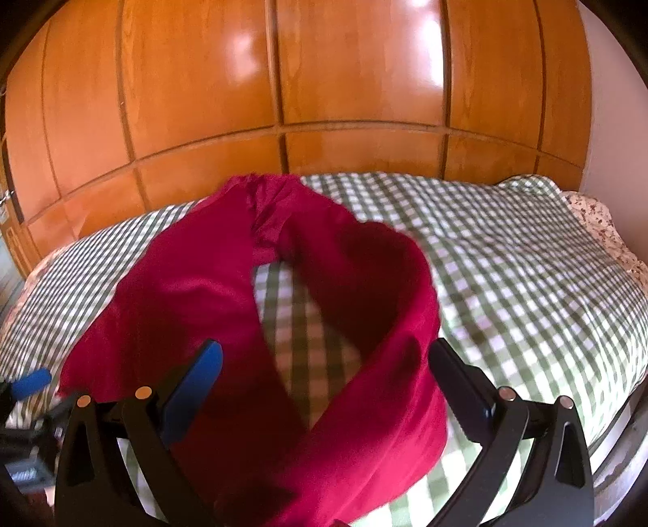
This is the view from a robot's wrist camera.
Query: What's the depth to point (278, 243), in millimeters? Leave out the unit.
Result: 308
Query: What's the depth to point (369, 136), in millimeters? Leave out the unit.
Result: 489
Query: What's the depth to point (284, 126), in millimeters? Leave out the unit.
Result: 463
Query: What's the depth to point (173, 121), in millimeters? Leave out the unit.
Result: 408
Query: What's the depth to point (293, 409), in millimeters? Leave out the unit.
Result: 162
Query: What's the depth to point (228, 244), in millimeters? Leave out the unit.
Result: 276
